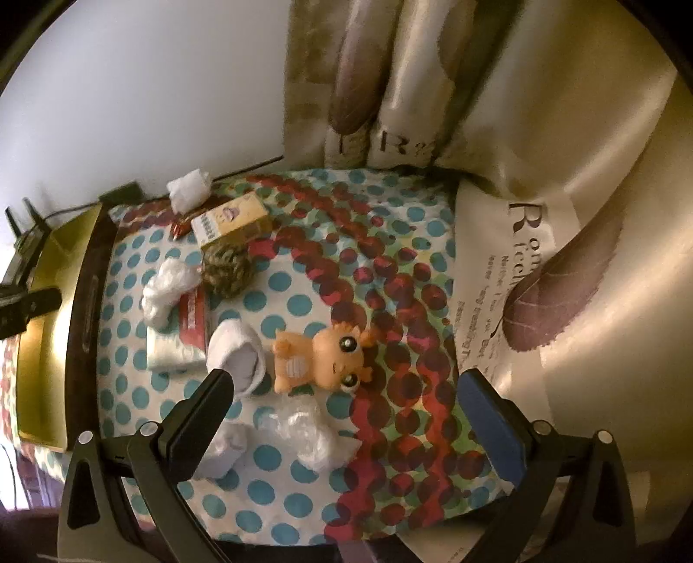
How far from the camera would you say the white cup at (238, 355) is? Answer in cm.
18.1 cm
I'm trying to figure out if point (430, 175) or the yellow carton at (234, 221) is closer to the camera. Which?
the yellow carton at (234, 221)
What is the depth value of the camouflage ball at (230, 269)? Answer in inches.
8.9 in
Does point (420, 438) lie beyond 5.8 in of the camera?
yep
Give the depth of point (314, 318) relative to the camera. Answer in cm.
24.9 cm
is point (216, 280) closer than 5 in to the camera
nope
